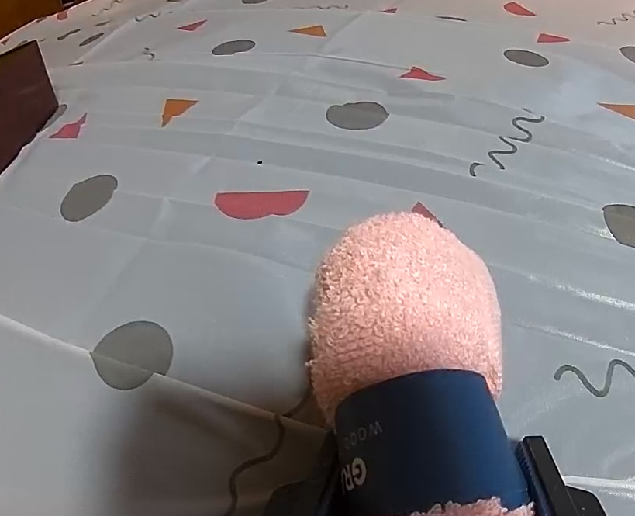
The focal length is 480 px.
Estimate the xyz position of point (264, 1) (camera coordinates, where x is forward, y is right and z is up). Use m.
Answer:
(0.433, -0.067, 0.258)

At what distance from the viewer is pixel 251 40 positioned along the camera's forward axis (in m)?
0.325

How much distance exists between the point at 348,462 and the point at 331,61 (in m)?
0.251

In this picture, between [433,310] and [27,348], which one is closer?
[433,310]

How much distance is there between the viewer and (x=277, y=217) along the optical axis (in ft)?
0.594

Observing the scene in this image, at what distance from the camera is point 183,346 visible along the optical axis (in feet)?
0.473

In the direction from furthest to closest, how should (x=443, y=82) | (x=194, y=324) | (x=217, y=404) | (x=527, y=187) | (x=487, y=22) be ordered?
(x=487, y=22), (x=443, y=82), (x=527, y=187), (x=194, y=324), (x=217, y=404)

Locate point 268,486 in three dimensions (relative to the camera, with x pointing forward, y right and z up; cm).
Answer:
(11.1, -1.5, -5.7)

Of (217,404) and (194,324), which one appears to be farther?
(194,324)

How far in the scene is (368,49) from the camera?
0.292 metres

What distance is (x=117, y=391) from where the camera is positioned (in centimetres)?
13.5

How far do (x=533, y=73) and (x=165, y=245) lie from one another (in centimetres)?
23.2

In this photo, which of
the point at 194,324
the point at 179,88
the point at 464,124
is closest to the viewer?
the point at 194,324

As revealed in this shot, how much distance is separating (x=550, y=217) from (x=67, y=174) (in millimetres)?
230

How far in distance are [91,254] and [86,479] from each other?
0.093 meters

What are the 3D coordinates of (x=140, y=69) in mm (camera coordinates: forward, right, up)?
(314, -135, 138)

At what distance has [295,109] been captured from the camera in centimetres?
23.8

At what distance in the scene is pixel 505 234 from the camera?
6.48 inches

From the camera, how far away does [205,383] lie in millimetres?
134

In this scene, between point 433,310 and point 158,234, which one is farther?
point 158,234

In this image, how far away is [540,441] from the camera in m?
0.092

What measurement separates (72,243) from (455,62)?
234mm

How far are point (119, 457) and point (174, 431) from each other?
0.063ft
